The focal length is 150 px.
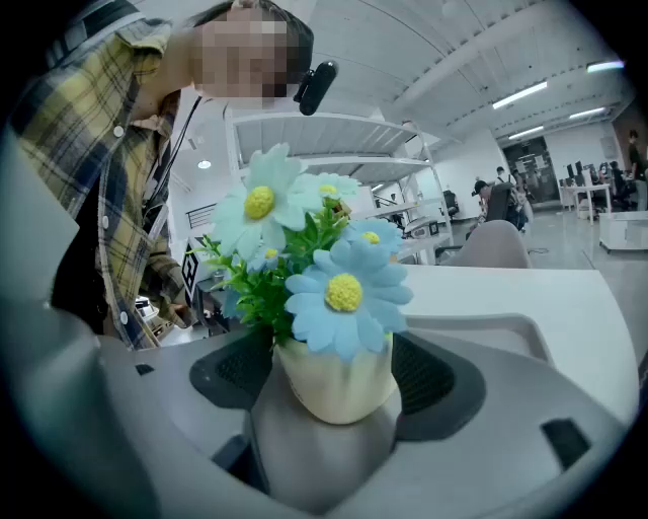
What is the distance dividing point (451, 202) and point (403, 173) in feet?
12.80

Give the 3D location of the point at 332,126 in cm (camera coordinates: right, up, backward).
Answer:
(3.2, 110.4, -109.5)

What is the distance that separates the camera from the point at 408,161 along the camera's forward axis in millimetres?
1248

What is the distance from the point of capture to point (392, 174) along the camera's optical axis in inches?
60.99

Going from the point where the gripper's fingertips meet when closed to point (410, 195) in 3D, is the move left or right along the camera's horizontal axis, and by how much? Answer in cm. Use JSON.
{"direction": "right", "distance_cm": 112.9}

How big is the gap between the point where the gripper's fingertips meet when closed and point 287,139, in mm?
1502

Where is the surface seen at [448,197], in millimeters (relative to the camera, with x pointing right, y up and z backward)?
(3814, 1833, -4021)

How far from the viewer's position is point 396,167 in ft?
4.33

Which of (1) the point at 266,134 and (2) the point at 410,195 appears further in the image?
(2) the point at 410,195

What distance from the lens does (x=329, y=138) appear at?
1.27 meters

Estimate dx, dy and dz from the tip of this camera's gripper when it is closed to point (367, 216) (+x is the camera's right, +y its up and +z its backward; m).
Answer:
(0.276, 0.321, -0.943)

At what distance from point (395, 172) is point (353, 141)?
0.57 metres

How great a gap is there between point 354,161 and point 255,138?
2.634ft

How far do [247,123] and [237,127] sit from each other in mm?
80

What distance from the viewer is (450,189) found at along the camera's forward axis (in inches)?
159.98

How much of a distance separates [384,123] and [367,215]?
3.407 ft

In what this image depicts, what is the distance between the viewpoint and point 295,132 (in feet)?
3.47

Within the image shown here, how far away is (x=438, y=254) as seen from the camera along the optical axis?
3.130ft

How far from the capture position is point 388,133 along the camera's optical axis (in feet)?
4.42

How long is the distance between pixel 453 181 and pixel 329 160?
17.176 ft

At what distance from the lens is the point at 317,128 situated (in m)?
1.08

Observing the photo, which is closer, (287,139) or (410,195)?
(287,139)

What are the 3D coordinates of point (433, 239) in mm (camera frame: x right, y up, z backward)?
(1089, 152, -1410)
